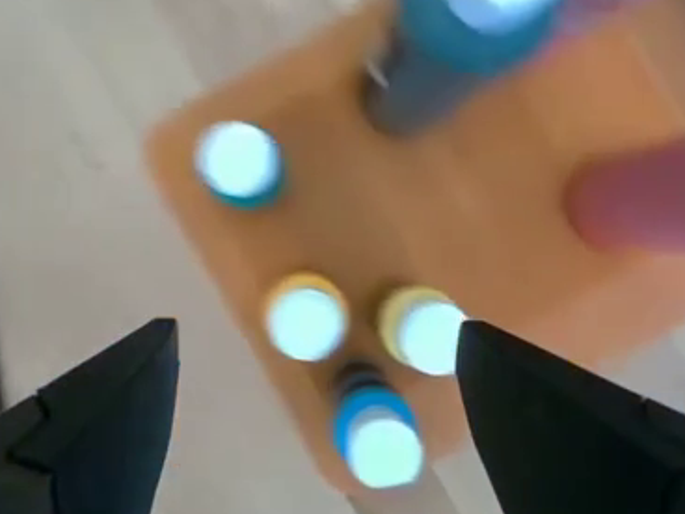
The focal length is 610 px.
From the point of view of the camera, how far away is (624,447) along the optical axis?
0.225ft

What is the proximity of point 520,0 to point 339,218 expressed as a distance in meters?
0.174

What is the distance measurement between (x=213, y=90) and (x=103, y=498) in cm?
27.6

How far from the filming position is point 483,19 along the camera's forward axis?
0.175m

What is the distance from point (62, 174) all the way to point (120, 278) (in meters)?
0.065

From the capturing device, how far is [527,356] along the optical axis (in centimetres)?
9.2

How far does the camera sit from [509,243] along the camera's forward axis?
0.331m

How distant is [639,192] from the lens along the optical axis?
0.880ft

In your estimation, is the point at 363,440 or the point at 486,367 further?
the point at 363,440

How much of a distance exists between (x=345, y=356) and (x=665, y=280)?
17.2 centimetres

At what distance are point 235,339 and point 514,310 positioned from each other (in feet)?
0.488

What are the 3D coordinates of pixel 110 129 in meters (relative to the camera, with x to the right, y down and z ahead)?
(-0.125, -0.069, 0.312)

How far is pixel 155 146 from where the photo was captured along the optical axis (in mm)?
314

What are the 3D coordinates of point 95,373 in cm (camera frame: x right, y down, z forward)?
(-3.3, 1.6, 7.8)

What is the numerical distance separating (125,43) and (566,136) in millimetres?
238

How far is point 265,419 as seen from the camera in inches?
12.83

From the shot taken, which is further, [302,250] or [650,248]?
[302,250]

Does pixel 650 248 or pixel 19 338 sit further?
pixel 19 338

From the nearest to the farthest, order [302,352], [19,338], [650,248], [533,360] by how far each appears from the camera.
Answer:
[533,360]
[302,352]
[650,248]
[19,338]

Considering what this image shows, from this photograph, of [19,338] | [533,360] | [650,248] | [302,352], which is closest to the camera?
[533,360]

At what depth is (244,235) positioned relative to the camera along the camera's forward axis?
320mm

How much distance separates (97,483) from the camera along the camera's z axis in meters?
0.067

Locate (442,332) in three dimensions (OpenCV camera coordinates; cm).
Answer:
(3.5, 2.7, 22.7)
